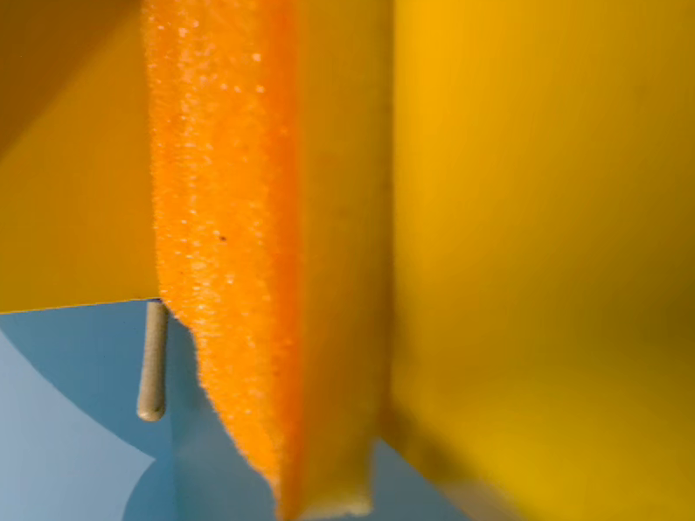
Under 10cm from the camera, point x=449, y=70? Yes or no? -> yes
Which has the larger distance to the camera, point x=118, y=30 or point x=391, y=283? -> That would be point x=118, y=30.
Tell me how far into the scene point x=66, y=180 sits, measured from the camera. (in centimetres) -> Its depth is about 20.0cm.
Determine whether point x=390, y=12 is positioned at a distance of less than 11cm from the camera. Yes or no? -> yes
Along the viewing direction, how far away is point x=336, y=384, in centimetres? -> The depth is 8.7cm.
